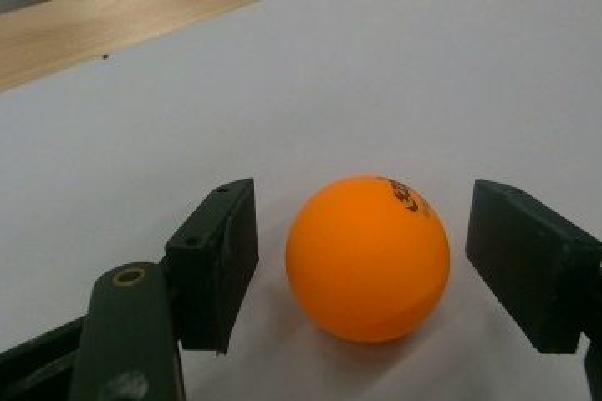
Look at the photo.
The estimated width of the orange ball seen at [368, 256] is 3.8cm.
